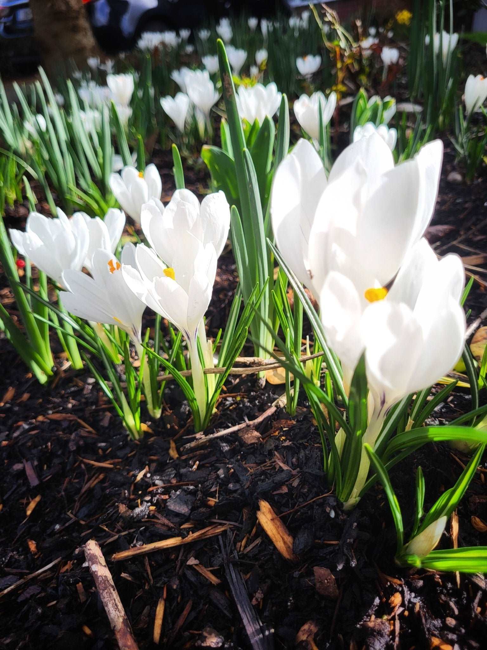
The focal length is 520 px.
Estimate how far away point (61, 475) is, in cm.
32.7
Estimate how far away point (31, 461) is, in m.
0.337
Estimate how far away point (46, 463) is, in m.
0.336
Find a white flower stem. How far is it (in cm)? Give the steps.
Pixel: (364, 457)
Endpoints: (350, 509), (382, 407)
Size in pixels = √((382 − 350)² + (509 − 407)²) = 107 px
Physical size ≈ 4.9 cm
Distance = focal length × physical size ÷ size in pixels = 520 × 4.9 ÷ 107 = 23.8 cm
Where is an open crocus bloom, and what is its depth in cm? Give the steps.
Pixel: (353, 210)
Endpoints: (276, 240), (438, 177)
Size in pixels = √((438 − 276)² + (240 − 177)²) = 174 px
Physical size ≈ 6.2 cm
Distance = focal length × physical size ÷ size in pixels = 520 × 6.2 ÷ 174 = 18.5 cm
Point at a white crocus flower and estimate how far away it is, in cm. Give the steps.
Pixel: (182, 268)
Endpoints: (180, 190), (202, 416)
Size in pixels = √((202 − 180)² + (416 − 190)²) = 227 px
Physical size ≈ 11.1 cm
Distance = focal length × physical size ÷ size in pixels = 520 × 11.1 ÷ 227 = 25.4 cm
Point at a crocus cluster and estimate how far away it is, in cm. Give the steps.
Pixel: (372, 264)
Endpoints: (341, 155), (354, 501)
Size in pixels = √((354 − 341)² + (501 − 155)²) = 346 px
Physical size ≈ 12.0 cm
Distance = focal length × physical size ÷ size in pixels = 520 × 12.0 ÷ 346 = 18.0 cm
